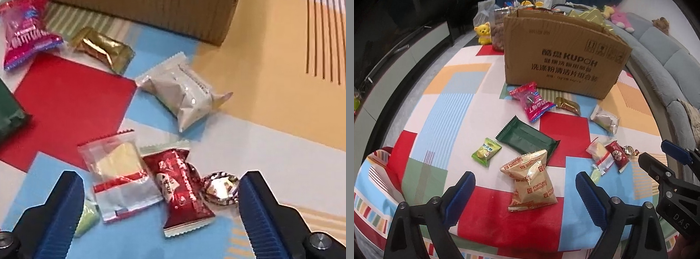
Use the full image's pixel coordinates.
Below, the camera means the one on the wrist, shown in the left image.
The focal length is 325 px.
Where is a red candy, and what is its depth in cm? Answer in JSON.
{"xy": [180, 188], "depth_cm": 20.5}
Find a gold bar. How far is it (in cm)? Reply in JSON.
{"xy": [101, 47], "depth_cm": 27.2}
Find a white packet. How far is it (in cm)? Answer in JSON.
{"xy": [183, 93], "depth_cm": 23.4}
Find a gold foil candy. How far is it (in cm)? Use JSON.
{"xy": [222, 188], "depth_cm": 21.1}
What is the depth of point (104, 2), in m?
0.29
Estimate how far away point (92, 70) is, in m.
0.28
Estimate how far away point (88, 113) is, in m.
0.25
